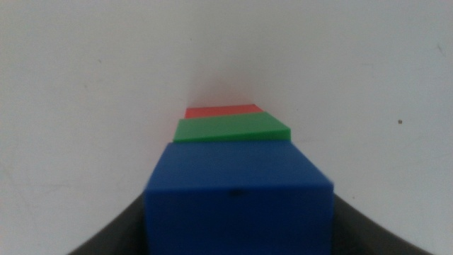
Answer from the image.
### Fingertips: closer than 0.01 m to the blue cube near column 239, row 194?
No.

